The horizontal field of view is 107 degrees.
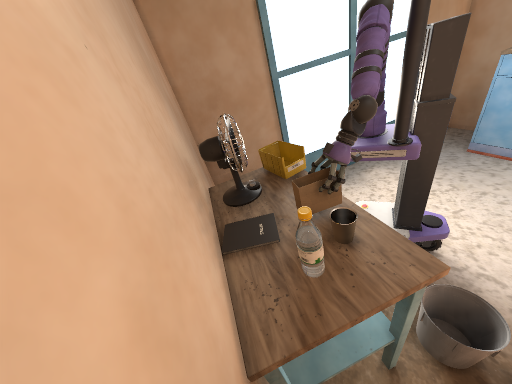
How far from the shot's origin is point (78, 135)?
0.576ft

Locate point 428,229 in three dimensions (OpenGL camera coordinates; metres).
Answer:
(1.003, -0.218, -1.093)

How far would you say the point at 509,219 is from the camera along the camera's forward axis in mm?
1268

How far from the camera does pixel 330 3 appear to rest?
1536 mm

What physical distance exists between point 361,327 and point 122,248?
922 mm

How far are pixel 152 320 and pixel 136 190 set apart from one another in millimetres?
151

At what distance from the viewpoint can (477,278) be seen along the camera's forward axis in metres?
1.04

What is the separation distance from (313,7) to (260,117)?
36.37 inches

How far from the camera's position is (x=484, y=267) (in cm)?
107.8

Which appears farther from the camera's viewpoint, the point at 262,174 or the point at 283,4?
the point at 283,4

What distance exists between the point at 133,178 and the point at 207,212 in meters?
0.51

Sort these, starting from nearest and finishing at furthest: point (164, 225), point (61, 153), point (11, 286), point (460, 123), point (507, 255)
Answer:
point (11, 286), point (61, 153), point (164, 225), point (507, 255), point (460, 123)

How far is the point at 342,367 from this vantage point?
0.67m

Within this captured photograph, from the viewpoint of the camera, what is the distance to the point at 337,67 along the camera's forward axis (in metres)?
1.78

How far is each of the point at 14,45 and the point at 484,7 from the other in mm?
3419

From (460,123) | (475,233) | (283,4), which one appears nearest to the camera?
(475,233)

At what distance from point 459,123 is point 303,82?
7.242 feet

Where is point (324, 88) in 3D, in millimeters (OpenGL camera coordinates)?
(669, 1010, -1836)

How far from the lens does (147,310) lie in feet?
0.57

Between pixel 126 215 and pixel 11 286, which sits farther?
pixel 126 215

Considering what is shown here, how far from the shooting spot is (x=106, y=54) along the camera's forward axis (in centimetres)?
33.6

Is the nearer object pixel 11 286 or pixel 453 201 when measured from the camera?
pixel 11 286

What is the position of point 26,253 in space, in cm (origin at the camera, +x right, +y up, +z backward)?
(-12.0, -3.2, -9.8)
